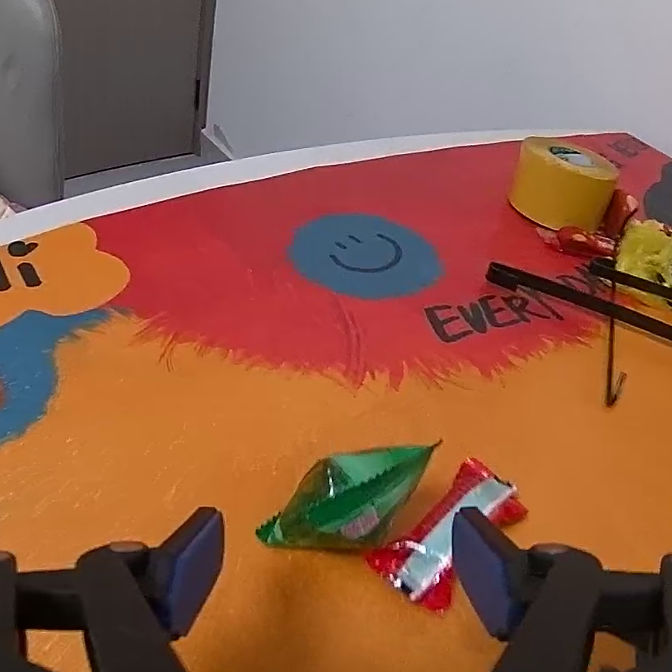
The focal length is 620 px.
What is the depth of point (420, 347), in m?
0.316
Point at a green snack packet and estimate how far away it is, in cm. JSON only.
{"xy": [348, 498], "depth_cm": 19.6}
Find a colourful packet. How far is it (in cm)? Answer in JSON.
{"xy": [417, 562], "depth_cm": 21.2}
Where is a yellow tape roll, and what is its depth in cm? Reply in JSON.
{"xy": [563, 182], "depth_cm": 41.2}
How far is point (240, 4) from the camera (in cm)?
147.1
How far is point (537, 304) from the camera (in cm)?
36.1
